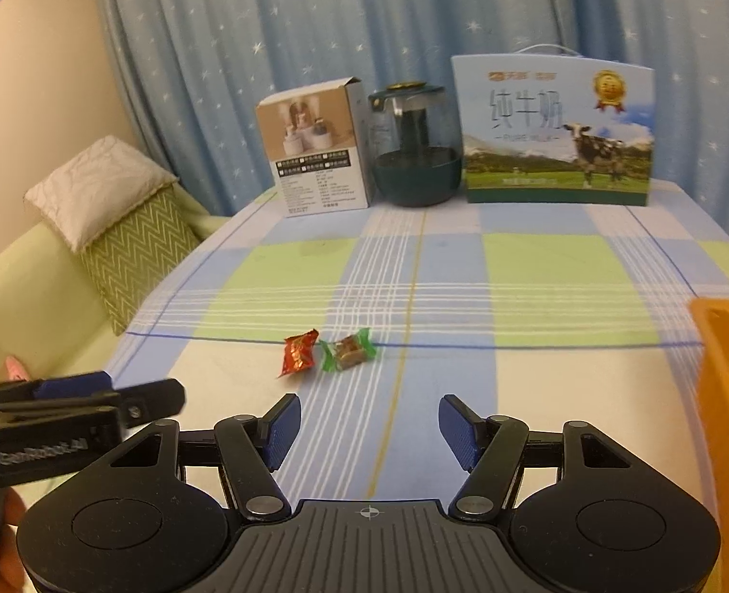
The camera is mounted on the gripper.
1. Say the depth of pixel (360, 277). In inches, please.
14.4 inches
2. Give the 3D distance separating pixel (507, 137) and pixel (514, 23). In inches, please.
10.0 inches
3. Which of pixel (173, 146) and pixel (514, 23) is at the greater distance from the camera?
Pixel (173, 146)
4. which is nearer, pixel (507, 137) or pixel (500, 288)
Pixel (500, 288)
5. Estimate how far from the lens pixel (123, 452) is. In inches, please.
2.6 inches
